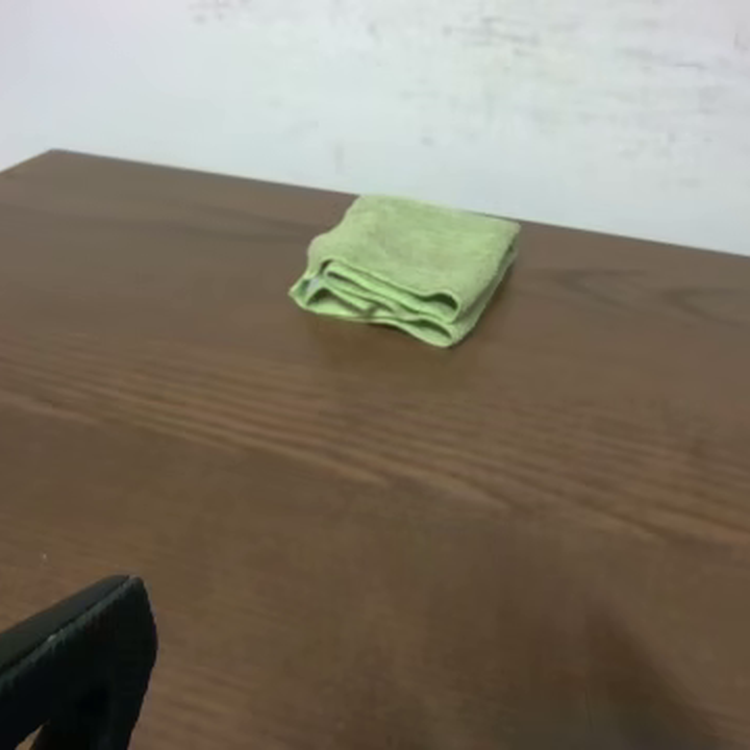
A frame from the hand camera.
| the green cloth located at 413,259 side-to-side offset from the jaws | left 1.2 inches |
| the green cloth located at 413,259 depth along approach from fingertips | 15.2 inches |
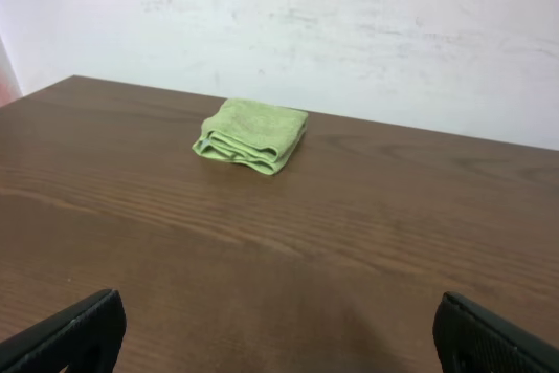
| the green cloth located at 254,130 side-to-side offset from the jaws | left 1.2 inches |
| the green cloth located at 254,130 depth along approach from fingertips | 15.2 inches |
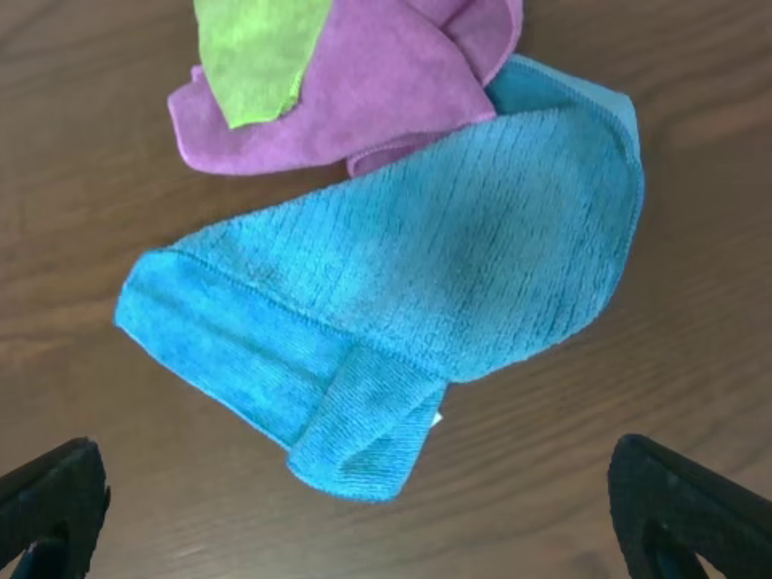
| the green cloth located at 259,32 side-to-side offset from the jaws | left 2.2 inches |
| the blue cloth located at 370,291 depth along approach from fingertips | 7.0 inches |
